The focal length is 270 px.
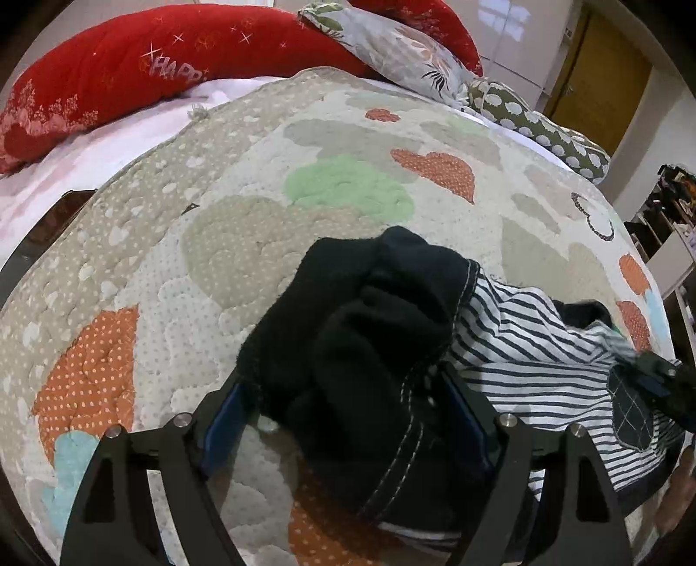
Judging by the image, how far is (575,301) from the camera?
0.533 ft

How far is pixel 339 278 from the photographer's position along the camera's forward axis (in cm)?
10.5

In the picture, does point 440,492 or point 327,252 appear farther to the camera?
point 327,252

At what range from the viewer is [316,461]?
0.080 metres

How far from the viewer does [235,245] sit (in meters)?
0.143

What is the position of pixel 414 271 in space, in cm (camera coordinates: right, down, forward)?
(2.7, -0.9, 10.3)

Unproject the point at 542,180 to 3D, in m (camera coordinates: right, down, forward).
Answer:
(0.293, -0.167, 0.293)

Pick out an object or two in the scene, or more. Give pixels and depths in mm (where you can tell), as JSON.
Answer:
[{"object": "green dotted cushion", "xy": [543, 126], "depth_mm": 397}, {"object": "brown door", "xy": [604, 87]}, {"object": "floral pillow", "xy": [400, 52]}, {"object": "pants", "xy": [534, 370], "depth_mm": 107}, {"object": "quilted bedspread", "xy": [218, 243], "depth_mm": 142}]

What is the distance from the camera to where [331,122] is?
0.260 metres

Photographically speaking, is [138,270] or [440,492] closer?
[440,492]

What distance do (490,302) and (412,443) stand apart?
0.075 meters

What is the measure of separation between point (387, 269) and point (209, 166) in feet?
0.590

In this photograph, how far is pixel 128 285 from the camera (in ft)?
0.379

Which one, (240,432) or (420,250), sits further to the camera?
(420,250)

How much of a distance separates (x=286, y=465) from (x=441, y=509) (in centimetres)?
6.0

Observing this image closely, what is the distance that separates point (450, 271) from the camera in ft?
0.363

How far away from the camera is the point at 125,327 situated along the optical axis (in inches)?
4.01

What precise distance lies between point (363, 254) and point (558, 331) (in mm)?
112
